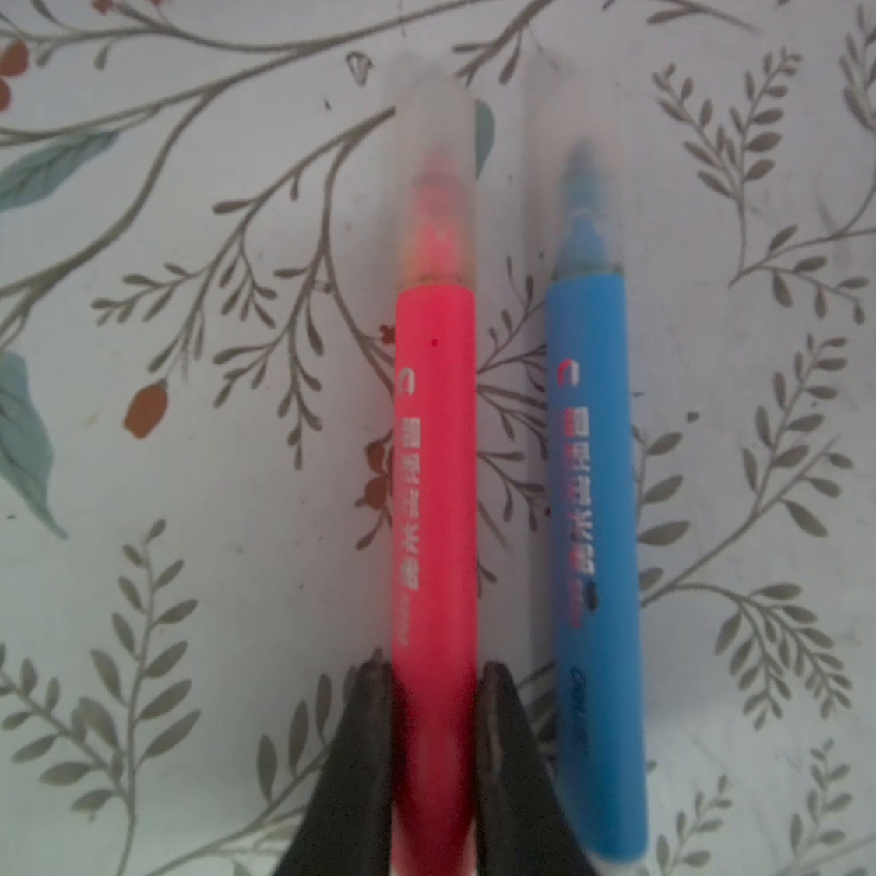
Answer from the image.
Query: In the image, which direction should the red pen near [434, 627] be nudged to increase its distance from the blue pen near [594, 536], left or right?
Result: Left.
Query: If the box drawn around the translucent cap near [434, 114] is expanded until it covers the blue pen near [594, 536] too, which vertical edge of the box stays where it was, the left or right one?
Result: Left.
